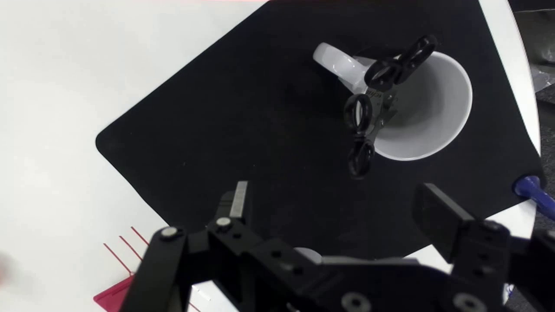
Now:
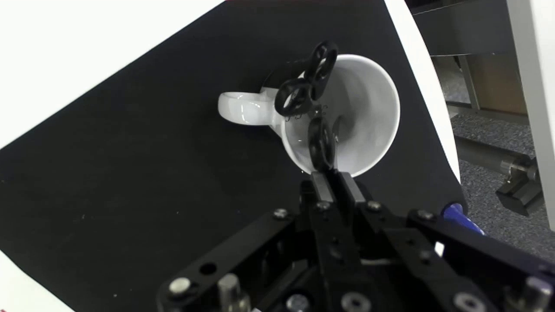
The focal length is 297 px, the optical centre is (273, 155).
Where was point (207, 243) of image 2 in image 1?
[277, 192]
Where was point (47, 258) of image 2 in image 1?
[160, 192]
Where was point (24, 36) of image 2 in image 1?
[145, 21]
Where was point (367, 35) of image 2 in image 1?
[442, 1]
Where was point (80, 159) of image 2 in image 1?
[183, 118]
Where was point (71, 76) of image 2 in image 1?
[177, 52]
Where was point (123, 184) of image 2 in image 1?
[213, 140]
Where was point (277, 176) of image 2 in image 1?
[341, 139]
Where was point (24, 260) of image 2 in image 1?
[146, 192]
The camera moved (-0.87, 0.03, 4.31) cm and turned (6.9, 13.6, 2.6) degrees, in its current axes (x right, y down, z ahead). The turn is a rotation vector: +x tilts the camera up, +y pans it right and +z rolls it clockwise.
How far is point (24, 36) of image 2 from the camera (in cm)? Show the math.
Same point in image 1: (145, 21)
Lens distortion: small
With the camera's turn undone = (145, 21) rotated by (-6.9, -13.6, -2.6) degrees = (53, 54)
Parallax in x = 53 - 24 = 29 px
Pixels from centre = 53 - 273 = -220 px
Depth = (focal length * move right - pixels from centre * move ahead) / parallax = (297 * (-0.87) - (-220) * 4.31) / 29 = (-258.39 - (-948.2)) / 29 = 689.81 / 29 = 23.8 cm
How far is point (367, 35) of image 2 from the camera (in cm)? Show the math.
Same point in image 1: (442, 1)
Lens distortion: small
With the camera's turn undone = (442, 1) rotated by (-6.9, -13.6, -2.6) degrees = (347, 51)
Parallax in x = 347 - 367 = -20 px
Pixels from centre = 347 - 273 = 74 px
Depth = (focal length * move right - pixels from centre * move ahead) / parallax = (297 * (-0.87) - 74 * 4.31) / (-20) = (-258.39 - 318.94) / (-20) = -577.33 / (-20) = 28.9 cm
